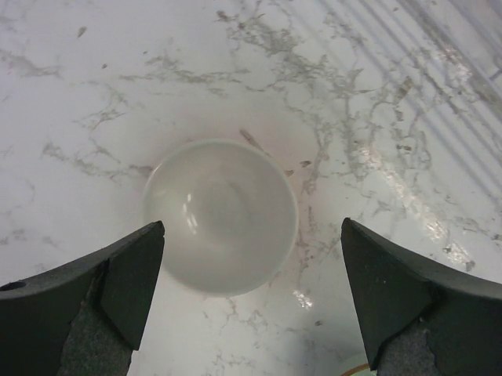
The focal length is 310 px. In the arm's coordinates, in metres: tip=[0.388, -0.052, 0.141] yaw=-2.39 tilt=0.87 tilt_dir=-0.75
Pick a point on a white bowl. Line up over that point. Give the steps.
White bowl: pixel (223, 201)
Spot straight below the gripper: (264, 209)
Offset right in the image ≈ -0.036 m
Offset up in the image ≈ 0.007 m
Image right, in the arm's axes = (cos(yaw), sin(yaw)) = (cos(-2.39), sin(-2.39)) = (-0.731, -0.683)
Image up, in the arm's axes = (-sin(yaw), cos(yaw)) = (0.683, -0.731)
Move = offset right × image right + offset up × image up = -0.036 × (-0.731, -0.683) + 0.007 × (0.683, -0.731) = (0.031, 0.019) m
Target = tip + move = (0.388, -0.052) + (0.031, 0.019) = (0.419, -0.033) m
Length of the move = √(0.031² + 0.019²) = 0.036 m
Lined up to begin with (within 0.02 m)? 0.036 ≥ 0.02, so no
